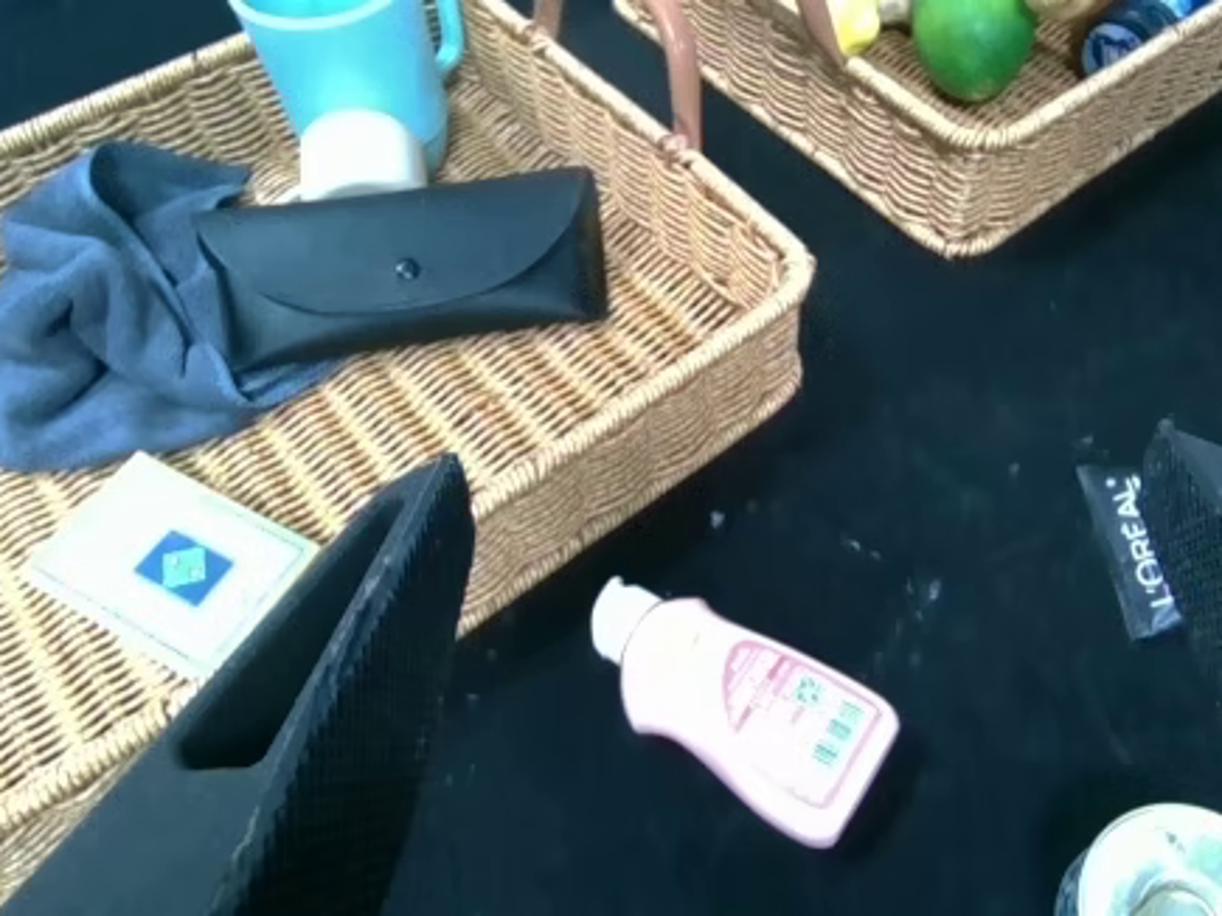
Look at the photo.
Measure the bottle at (790, 731) for me, longest side.
A. 5.2cm
B. 11.0cm
B. 11.0cm
How wide should I open the fingers to get around the bottle at (790, 731)?
A. 2.5cm
B. 4.5cm
B. 4.5cm
Q: distance between the bottle at (790, 731) and the can at (1184, 911)?
A. 18.1cm
B. 12.6cm
B. 12.6cm
How far off is the can at (1184, 911) from whoever took this picture?
A. 26.2cm
B. 12.1cm
A. 26.2cm
